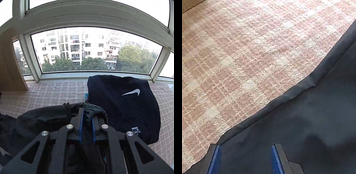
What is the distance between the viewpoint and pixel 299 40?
0.616 ft

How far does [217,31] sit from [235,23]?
0.02 metres

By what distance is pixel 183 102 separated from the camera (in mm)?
153

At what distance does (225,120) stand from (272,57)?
78 millimetres

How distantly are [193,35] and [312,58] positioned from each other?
13.7 centimetres

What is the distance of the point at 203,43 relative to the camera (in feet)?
0.59

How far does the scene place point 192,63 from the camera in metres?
0.17

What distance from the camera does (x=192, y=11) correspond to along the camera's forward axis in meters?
0.20

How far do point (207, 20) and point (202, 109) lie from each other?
0.371 ft

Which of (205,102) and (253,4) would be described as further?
(253,4)

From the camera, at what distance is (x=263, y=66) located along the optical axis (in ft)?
0.57

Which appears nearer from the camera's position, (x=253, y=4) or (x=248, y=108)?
(x=248, y=108)

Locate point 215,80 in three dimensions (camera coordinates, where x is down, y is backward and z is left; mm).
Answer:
(-6, -164, 51)

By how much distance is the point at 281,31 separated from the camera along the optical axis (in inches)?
7.52

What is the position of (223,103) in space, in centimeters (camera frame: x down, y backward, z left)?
(1.5, -15.5, 4.1)

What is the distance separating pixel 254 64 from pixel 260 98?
1.40 inches

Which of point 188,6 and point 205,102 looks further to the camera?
point 188,6

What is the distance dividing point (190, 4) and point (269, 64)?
0.513 feet

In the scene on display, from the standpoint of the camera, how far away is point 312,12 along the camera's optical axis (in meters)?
0.21

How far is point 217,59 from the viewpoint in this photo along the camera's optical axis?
0.17 metres

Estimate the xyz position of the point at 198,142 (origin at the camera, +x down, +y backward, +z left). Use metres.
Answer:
(0.048, -0.140, 0.061)
